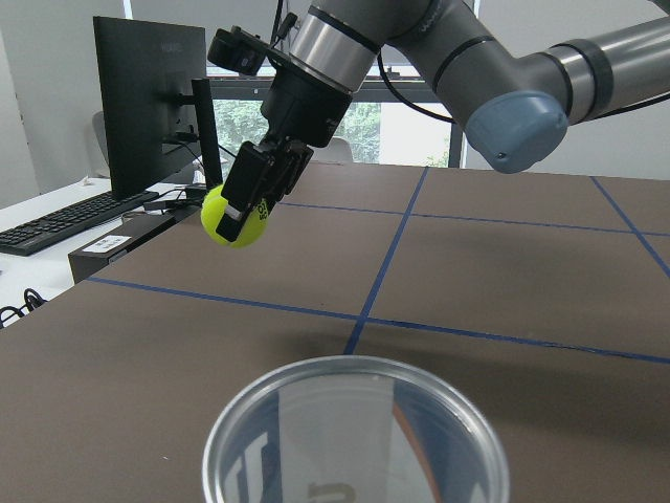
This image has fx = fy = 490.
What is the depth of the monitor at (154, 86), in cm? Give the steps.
True span: about 30.9 cm
Edge pixels: (148, 22), (165, 179)
Span in pixels = sqrt((165 - 148)^2 + (179 - 22)^2) = 158 px
Depth = focal length * true span / span in pixels = 490 * 30.9 / 158 = 95.8 cm
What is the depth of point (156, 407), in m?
0.447
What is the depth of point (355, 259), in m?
0.746
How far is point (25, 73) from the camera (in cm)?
192.2
